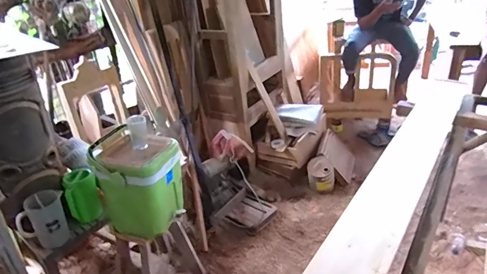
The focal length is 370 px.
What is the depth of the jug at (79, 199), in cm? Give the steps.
Opposite edges: (76, 169), (87, 224)
Real size ≈ 25.1 cm
Size in the image = sqrt((87 - 76)^2 + (224 - 169)^2) = 56 px
Depth = focal length * real size / size in the image = 370 * 25.1 / 56 = 165.8 cm
